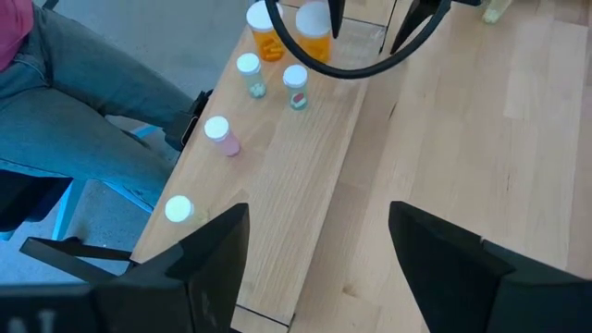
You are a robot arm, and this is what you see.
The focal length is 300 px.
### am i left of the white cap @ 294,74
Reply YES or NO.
NO.

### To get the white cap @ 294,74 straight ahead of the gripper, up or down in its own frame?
up

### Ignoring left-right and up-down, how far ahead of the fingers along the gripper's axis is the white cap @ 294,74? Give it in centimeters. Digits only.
25.4

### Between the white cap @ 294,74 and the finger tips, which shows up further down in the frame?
The finger tips.

